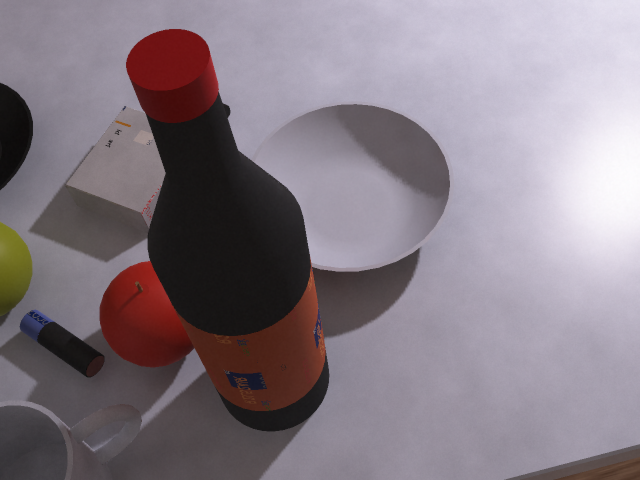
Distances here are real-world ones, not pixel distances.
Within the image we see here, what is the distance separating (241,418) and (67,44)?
0.408 metres

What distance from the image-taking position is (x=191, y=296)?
0.353m

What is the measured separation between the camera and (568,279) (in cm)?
55.2

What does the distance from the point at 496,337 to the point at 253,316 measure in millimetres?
226

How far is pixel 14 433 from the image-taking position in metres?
0.484

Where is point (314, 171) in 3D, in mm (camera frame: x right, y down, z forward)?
(-4, -54, 613)

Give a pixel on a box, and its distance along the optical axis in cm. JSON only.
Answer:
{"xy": [121, 173], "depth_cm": 59.5}

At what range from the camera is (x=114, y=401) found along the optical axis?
1.737 ft

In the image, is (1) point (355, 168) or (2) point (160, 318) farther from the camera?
(1) point (355, 168)

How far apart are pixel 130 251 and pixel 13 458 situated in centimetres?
16.9

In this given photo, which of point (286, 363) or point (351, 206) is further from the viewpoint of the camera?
point (351, 206)

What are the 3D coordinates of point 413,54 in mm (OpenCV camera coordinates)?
(82, -162, 678)

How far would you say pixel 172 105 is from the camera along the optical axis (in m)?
0.273

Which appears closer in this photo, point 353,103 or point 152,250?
point 152,250

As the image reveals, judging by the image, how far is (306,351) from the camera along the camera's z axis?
0.438 m

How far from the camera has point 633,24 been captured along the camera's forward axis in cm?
67.7

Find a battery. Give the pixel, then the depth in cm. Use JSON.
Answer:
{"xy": [62, 343], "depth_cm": 53.5}

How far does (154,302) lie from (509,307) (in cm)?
24.4

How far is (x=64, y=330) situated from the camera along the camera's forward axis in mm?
544
